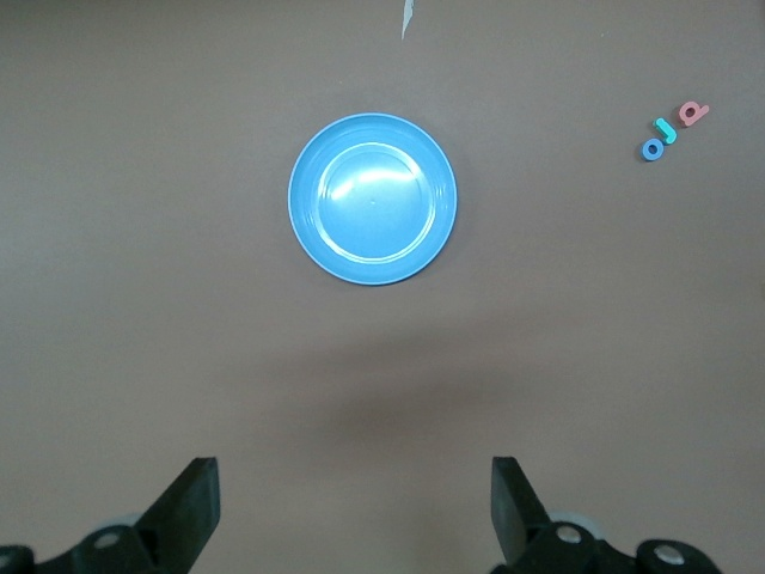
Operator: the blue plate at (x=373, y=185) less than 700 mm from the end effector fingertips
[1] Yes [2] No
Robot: 1
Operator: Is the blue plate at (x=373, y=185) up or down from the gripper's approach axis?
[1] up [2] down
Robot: 1
